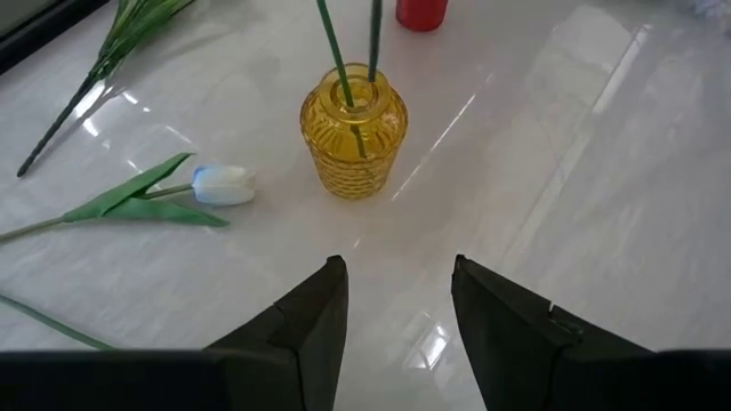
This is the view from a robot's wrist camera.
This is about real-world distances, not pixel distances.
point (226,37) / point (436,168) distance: 10.0 in
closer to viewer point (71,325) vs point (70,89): point (71,325)
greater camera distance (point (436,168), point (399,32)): point (399,32)
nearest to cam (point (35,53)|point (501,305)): point (501,305)
